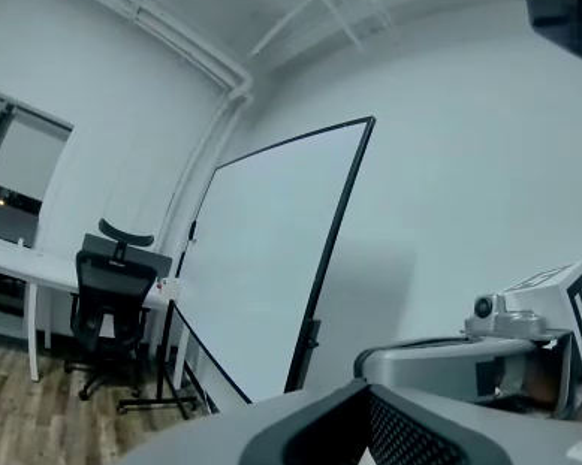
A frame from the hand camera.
| more distant: the point at [395, 97] or the point at [397, 323] | the point at [395, 97] |
| the whiteboard at [270, 269] depth value | 702 mm |
| Euclidean the point at [516, 371]–the point at [328, 325] | 944 mm |
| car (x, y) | not found |
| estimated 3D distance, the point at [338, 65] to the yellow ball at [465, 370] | yellow ball not visible |
